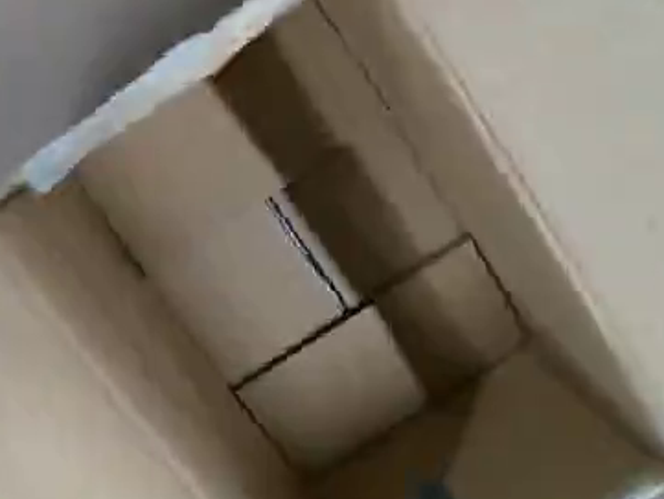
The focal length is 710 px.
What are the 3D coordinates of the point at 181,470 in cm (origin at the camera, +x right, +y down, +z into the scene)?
(-7.5, 10.9, 34.6)

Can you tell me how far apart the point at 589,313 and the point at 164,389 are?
233mm

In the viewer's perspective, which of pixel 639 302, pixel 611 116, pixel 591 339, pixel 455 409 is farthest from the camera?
pixel 455 409

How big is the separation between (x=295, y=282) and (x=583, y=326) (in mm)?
226

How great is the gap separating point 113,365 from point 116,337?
0.038 metres

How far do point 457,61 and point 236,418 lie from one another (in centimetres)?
31.4

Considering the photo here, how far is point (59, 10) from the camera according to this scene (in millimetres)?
492

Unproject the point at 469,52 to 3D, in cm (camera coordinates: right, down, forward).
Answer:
(6.3, -9.1, 33.6)

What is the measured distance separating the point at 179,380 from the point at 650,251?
0.279 meters

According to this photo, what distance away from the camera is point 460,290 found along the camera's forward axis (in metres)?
0.577

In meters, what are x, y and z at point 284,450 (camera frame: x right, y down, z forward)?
(-0.040, 0.164, 0.585)

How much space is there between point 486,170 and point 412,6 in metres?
0.100

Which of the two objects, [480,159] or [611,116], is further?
[480,159]

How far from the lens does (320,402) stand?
584 millimetres

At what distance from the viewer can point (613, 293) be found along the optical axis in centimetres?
37.3

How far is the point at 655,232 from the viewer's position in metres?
0.363

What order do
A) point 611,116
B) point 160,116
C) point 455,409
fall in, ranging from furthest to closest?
1. point 455,409
2. point 160,116
3. point 611,116

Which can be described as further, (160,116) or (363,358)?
(363,358)

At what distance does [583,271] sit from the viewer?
0.371m

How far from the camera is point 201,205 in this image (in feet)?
1.750

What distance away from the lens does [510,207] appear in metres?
0.388

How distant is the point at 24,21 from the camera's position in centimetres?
48.9

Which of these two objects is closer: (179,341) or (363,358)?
(179,341)
